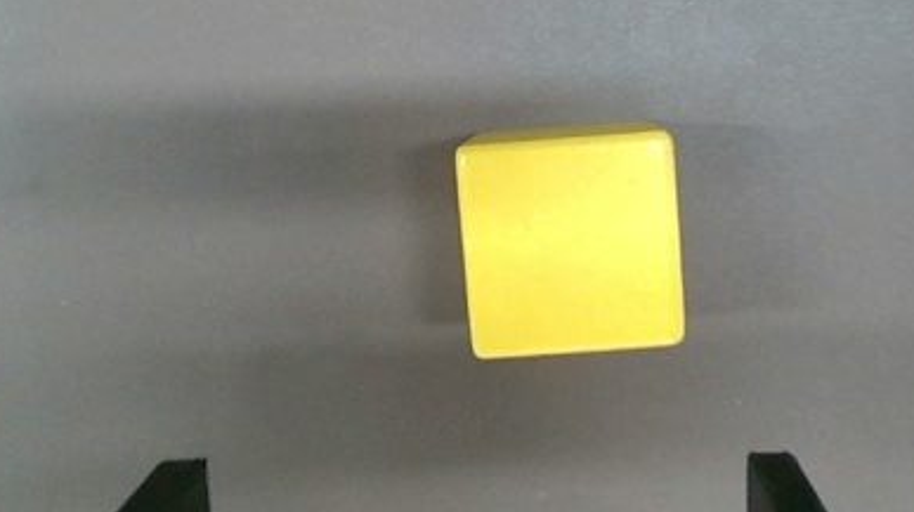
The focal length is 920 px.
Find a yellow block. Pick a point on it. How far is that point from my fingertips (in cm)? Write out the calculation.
Where the fingertips would meet: at (479, 473), depth ≈ 16.4 cm
Yellow block: at (568, 208), depth ≈ 20.0 cm
Ahead = object depth - fingertip depth = 20.0 - 16.4 = 3.6 cm
Right of the fingertips ≈ 1.7 cm
Down from the fingertips ≈ -4.5 cm
Distance = √(ahead² + right² + down²) = √(3.6² + 1.7² + (-4.5)²) = 6.0 cm
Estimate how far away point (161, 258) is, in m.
0.255
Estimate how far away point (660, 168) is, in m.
0.199
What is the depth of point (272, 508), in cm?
25.7
